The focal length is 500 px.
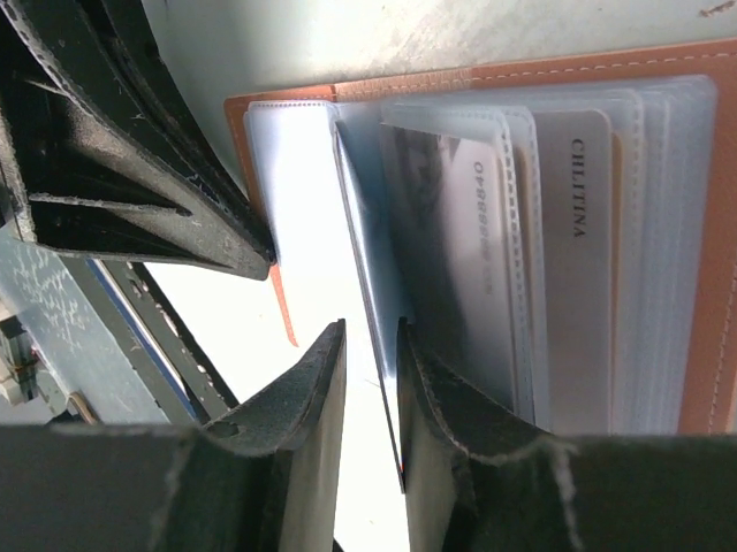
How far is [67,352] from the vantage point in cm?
56.9

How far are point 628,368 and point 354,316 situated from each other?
94 millimetres

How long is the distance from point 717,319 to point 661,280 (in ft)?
0.06

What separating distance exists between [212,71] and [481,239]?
127mm

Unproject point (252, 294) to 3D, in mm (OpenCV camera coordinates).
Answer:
(-53, 9, 229)

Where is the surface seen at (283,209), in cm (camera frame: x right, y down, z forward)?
(-2.9, -2.3, 17.3)

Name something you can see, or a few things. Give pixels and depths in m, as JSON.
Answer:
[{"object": "open reddish-brown leather card holder", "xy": [735, 229], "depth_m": 0.091}]

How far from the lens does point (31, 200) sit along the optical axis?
0.522ft

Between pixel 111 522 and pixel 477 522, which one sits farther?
pixel 477 522

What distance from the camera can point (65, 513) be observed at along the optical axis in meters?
0.03

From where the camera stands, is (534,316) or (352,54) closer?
(534,316)

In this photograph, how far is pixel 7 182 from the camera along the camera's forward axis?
6.12 inches

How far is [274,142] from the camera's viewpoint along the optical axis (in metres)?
0.16

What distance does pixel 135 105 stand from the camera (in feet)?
0.49

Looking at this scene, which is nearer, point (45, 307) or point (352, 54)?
point (352, 54)

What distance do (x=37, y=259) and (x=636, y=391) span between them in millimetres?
521

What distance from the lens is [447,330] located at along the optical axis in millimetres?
128

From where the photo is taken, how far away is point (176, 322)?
31.0cm
